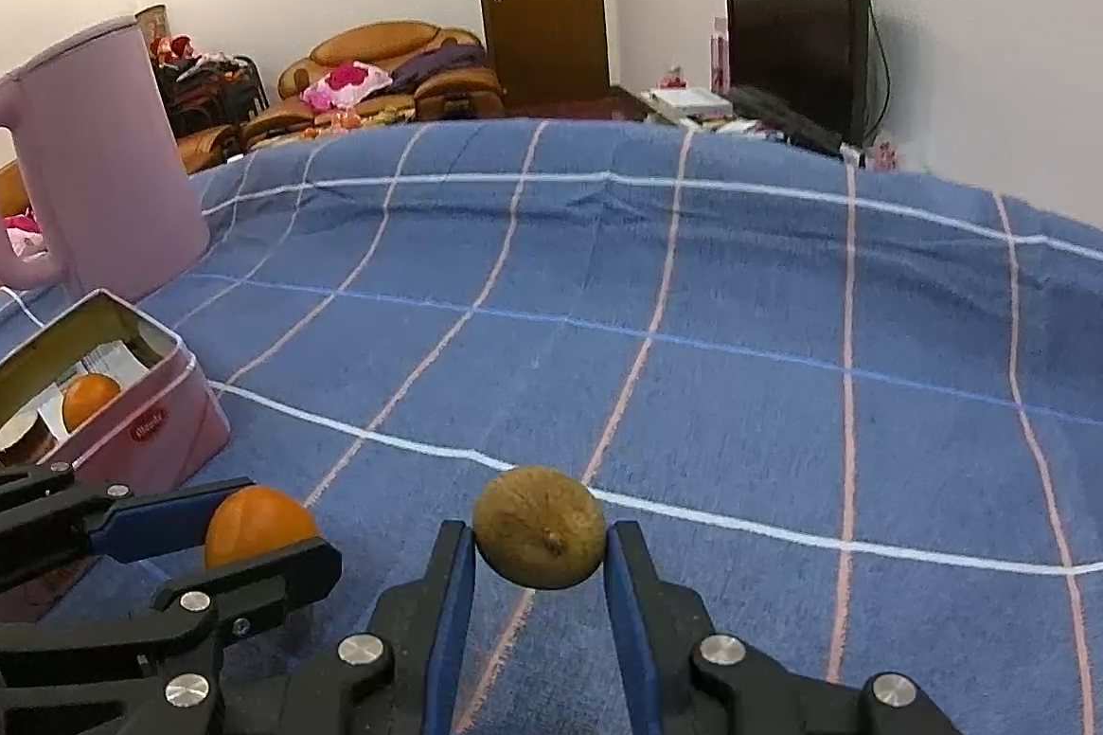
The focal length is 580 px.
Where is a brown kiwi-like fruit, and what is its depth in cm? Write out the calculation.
Pixel: (540, 528)
Edges: (472, 528), (604, 528)
Apparent span = 604 - 472 = 132 px
Physical span ≈ 2.7 cm
Depth = focal length × physical span / apparent span = 580 × 2.7 / 132 = 11.9 cm
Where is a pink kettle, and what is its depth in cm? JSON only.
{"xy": [109, 190], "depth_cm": 32.5}
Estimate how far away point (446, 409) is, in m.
0.228
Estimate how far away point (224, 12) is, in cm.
313.6
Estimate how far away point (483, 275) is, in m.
0.302
